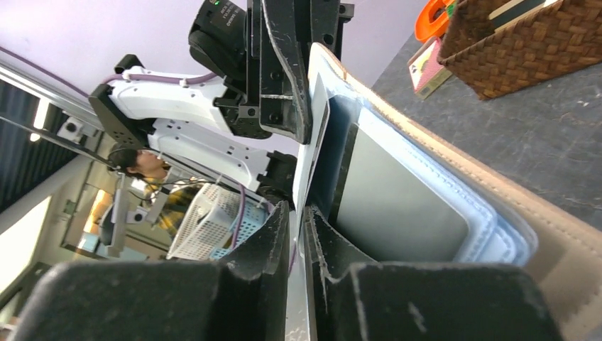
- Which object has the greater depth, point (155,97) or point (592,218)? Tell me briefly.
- Probably point (155,97).
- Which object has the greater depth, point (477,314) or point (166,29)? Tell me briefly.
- Probably point (166,29).
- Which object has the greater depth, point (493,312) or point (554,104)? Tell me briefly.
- Probably point (554,104).
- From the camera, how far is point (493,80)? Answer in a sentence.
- The camera is 32.9 cm from point (493,80).
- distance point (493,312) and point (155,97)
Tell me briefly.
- Around 43.6 cm, point to point.
